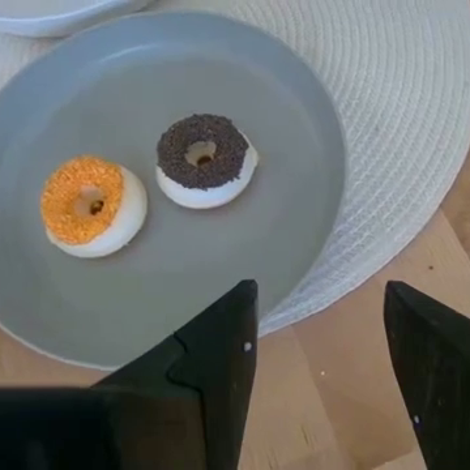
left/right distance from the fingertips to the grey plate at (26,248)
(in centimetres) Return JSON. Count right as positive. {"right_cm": -14.4}
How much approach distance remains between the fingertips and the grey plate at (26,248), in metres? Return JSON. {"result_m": 0.100}
